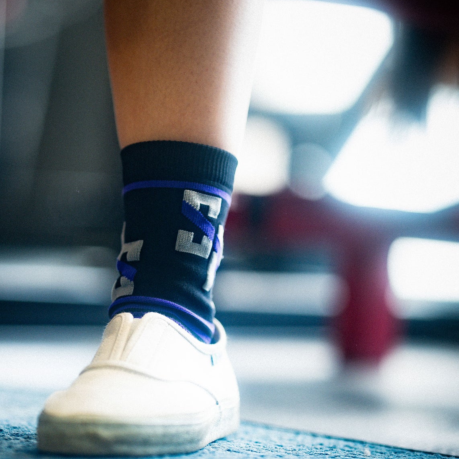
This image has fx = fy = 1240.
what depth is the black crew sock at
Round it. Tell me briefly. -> Depth: 104cm.
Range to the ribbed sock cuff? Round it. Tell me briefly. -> Depth: 104cm.
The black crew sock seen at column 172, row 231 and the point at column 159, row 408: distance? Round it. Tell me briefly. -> I'd say 17cm.
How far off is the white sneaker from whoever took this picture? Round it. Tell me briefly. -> Somewhere near 95cm.
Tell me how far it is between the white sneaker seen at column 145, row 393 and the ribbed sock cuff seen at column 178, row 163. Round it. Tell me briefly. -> Looks like 21cm.
